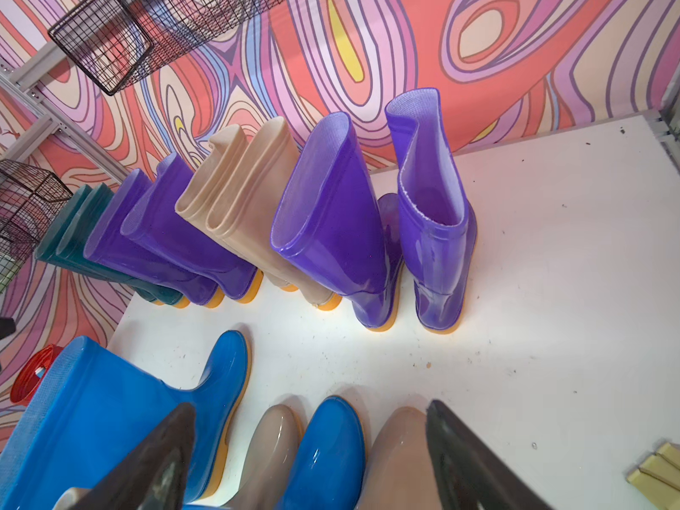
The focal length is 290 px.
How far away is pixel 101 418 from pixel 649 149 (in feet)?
2.570

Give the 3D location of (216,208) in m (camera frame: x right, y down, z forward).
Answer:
(-0.145, -0.051, 0.320)

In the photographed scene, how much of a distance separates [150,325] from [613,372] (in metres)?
0.845

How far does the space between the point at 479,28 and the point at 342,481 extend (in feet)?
2.040

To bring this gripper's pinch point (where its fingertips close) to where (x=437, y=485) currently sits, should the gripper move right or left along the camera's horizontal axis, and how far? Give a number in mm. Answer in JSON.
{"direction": "right", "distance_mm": 39}

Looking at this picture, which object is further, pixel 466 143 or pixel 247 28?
pixel 466 143

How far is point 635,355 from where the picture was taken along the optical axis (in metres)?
0.350

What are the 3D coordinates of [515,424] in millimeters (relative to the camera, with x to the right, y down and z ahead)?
(199, 182, 352)

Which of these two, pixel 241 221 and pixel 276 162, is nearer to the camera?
pixel 241 221

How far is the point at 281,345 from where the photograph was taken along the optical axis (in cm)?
51.3

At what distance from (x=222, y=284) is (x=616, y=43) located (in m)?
0.712

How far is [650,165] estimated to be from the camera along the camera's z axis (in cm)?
44.8

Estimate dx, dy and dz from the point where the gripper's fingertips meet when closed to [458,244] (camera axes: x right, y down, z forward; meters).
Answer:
(0.094, -0.058, 0.124)

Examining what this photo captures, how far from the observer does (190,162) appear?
75.5 centimetres

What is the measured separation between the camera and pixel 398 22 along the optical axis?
46.4 cm

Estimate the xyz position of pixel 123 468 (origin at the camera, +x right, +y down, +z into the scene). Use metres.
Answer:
(-0.050, 0.046, 0.061)

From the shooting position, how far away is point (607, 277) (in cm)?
39.7

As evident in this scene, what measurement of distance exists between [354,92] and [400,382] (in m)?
0.487

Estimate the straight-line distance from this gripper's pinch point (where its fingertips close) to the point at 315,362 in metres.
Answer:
0.398

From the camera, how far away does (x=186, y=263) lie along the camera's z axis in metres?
0.451

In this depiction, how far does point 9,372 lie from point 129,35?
729 mm

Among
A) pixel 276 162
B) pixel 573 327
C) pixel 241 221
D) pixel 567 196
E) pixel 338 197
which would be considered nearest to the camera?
pixel 338 197

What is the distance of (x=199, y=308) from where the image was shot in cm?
63.8

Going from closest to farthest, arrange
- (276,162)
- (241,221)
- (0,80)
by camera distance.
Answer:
(241,221) < (276,162) < (0,80)

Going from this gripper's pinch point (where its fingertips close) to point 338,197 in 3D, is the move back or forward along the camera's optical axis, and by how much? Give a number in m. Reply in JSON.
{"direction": "forward", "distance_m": 0.186}

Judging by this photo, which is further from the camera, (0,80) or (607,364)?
(0,80)

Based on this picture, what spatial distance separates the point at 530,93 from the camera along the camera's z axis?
52.2 centimetres
